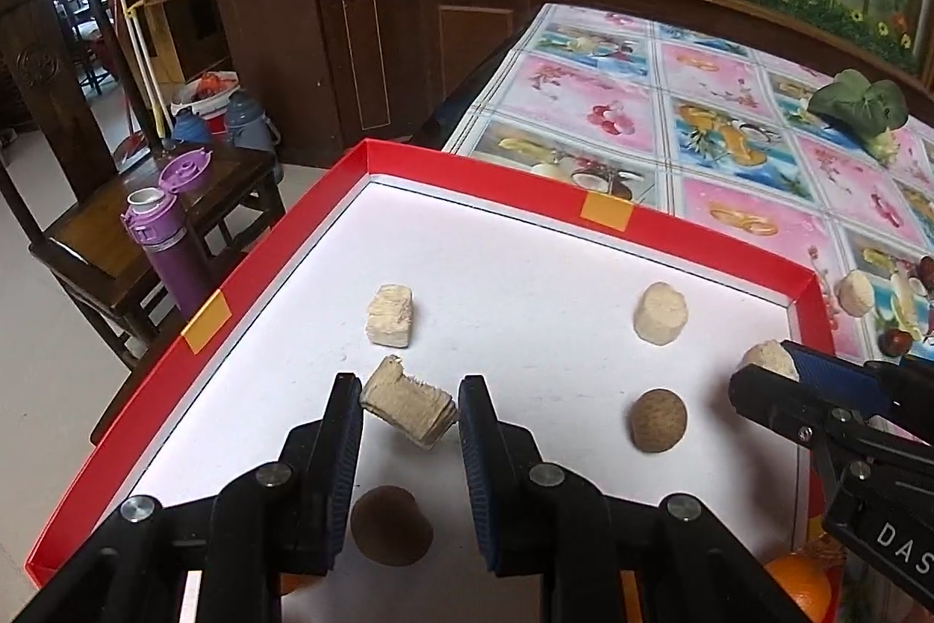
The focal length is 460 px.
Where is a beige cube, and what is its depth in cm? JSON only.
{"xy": [390, 317], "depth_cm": 17.5}
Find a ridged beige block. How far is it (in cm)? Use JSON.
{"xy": [413, 417], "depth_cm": 11.0}
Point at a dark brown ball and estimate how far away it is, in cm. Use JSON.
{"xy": [393, 525], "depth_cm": 12.1}
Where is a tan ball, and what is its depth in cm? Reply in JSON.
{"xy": [657, 420], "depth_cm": 13.8}
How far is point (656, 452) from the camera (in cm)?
13.9
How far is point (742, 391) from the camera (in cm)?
12.5
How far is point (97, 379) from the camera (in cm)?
104.8
